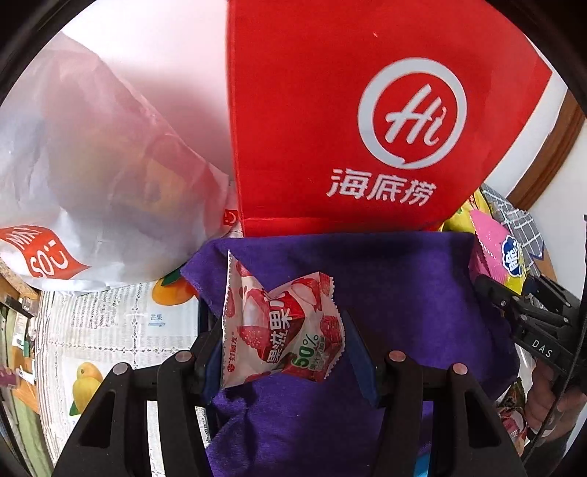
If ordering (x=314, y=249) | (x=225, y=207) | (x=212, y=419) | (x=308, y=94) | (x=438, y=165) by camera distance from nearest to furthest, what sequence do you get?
(x=308, y=94), (x=212, y=419), (x=438, y=165), (x=314, y=249), (x=225, y=207)

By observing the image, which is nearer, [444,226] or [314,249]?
[314,249]

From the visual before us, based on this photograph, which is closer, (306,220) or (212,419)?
(212,419)

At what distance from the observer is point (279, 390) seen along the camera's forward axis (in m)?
0.15

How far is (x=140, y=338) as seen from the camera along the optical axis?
0.524ft

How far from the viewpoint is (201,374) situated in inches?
2.59

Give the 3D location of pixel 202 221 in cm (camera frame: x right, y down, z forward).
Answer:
(-7.5, -2.9, 18.3)

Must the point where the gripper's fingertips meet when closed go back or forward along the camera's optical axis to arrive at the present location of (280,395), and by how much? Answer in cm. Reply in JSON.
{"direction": "forward", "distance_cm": 2.2}

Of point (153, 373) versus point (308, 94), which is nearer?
point (153, 373)

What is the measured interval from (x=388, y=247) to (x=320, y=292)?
0.13 metres

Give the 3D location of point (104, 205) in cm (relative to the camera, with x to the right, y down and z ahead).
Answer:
(-10.2, -2.7, 9.1)

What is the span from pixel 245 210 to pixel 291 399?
0.15 metres

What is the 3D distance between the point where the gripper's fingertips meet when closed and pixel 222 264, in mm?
74

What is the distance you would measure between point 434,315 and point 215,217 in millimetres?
246

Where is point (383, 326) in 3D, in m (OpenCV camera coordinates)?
(0.088, 0.066, 0.190)

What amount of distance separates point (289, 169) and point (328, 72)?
6.8 centimetres

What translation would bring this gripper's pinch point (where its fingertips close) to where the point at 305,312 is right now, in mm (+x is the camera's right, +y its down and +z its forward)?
(7, -9, -32)

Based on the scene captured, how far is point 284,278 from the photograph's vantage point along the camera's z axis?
0.20m

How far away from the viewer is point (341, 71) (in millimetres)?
82

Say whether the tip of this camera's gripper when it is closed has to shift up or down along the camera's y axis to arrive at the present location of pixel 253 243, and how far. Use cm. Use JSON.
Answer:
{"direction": "up", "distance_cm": 4.4}

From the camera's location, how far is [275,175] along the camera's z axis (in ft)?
0.46

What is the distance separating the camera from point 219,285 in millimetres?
168

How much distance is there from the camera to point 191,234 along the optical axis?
0.17m

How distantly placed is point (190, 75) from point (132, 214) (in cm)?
14.9

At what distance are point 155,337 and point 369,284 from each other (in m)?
0.21

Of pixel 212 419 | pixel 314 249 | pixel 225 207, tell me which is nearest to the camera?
pixel 212 419

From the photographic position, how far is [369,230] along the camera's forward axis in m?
0.20
